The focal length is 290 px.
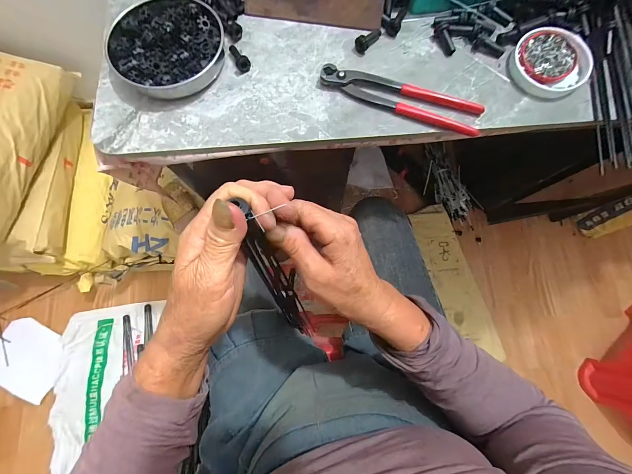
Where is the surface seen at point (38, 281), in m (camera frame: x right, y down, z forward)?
(-1.066, 0.173, 1.105)

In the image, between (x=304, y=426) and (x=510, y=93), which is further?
(x=510, y=93)

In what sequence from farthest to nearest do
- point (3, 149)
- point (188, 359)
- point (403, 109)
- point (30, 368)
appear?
point (30, 368)
point (3, 149)
point (403, 109)
point (188, 359)

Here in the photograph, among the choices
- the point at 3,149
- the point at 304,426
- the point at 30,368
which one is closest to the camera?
the point at 304,426

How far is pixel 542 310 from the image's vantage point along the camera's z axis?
112.3 centimetres

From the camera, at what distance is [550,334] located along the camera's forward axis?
43.96 inches

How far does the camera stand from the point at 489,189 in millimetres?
1063

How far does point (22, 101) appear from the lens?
2.692ft

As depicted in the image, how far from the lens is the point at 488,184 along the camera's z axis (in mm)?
1071

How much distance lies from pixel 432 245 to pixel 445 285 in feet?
0.527

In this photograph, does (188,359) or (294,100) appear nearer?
(188,359)

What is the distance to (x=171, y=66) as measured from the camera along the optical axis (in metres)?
0.356

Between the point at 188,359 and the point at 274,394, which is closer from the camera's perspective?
the point at 188,359

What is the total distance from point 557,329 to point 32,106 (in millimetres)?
1924

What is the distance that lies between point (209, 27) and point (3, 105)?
838 millimetres

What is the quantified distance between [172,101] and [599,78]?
1.758ft

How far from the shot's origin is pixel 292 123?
1.167 feet

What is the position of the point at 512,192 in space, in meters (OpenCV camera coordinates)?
(0.649, -0.145, 0.951)

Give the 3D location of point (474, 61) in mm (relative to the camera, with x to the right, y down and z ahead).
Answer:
(207, -230, 377)

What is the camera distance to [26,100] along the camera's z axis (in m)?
0.827

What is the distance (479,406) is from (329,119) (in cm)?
33.9

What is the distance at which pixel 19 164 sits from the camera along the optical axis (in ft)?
2.649

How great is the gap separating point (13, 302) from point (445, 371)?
1.557 m
